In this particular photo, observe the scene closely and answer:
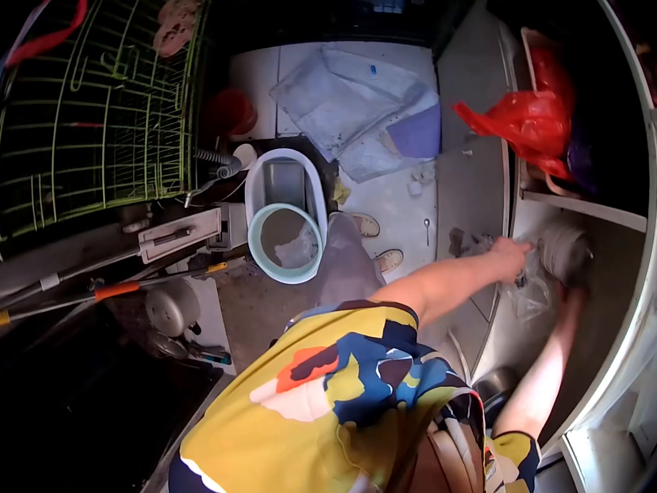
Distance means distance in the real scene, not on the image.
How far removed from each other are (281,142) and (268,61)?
0.497 m

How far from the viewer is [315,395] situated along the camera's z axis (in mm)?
139

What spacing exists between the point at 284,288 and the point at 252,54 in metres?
1.345

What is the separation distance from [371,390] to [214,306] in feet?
4.468

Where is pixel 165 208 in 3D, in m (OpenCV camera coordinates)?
(-0.622, -0.150, 0.814)

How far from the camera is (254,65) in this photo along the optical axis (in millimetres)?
1067

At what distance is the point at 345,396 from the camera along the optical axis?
0.147 meters

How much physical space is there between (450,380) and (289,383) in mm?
163

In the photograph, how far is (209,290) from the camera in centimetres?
129.5

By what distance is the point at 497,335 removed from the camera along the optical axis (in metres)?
0.512

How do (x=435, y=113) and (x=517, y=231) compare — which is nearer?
(x=517, y=231)

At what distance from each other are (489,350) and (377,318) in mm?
529

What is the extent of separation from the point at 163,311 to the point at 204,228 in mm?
625

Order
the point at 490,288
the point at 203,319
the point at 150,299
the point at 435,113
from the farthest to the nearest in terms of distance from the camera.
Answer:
the point at 203,319 → the point at 150,299 → the point at 435,113 → the point at 490,288

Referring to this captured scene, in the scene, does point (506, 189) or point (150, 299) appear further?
point (150, 299)

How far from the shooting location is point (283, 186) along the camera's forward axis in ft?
3.665

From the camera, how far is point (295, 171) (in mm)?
1058

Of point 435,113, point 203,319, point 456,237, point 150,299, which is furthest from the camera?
point 203,319

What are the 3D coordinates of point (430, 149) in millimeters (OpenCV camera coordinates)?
(468, -448, 1034)

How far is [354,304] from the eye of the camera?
24.1 cm

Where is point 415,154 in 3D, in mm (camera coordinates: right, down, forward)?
(399, -428, 1067)

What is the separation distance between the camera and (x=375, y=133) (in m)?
1.080

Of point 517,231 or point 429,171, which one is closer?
point 517,231
